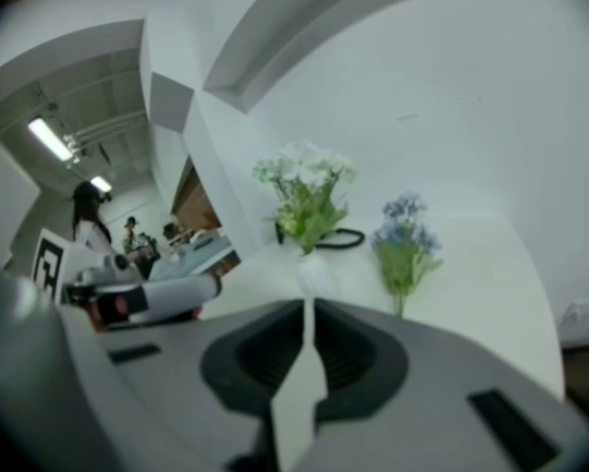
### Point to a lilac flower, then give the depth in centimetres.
column 403, row 233, 24.2 cm

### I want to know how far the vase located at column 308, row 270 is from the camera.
Approx. 24.5 cm

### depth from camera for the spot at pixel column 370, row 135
Approx. 36.2 cm

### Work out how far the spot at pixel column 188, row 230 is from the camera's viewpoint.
Approx. 359.7 cm

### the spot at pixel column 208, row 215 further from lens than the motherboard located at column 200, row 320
No motherboard visible

